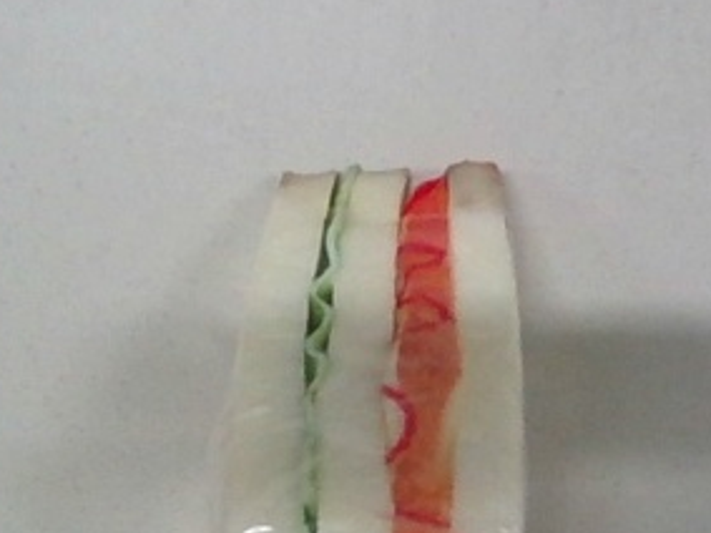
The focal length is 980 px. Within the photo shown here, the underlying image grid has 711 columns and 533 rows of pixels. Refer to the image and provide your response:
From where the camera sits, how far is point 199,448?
0.217m

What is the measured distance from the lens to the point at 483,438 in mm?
162

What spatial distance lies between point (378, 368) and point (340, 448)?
17 mm

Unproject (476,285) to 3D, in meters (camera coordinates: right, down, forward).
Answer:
(0.023, 0.004, 0.181)

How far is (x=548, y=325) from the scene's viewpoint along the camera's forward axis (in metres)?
0.211

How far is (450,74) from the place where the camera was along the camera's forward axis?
20.7 cm

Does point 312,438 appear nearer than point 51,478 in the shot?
Yes

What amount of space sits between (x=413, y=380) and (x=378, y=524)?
2.7 cm

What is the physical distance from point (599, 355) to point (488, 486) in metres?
0.065

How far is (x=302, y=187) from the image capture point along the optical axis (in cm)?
20.8

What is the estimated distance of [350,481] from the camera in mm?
156

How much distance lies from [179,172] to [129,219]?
1.5cm

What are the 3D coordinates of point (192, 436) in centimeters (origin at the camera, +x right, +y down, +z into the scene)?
(-3.5, 3.7, 21.7)

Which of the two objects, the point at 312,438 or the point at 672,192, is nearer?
the point at 312,438

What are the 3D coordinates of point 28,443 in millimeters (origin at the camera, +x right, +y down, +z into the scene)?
(-70, 39, 219)

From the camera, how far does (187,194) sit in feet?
0.695

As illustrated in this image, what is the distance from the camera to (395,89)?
0.207 meters

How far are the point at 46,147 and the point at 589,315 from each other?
11.9cm

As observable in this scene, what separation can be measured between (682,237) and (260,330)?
0.095 metres

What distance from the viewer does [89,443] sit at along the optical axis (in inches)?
8.59
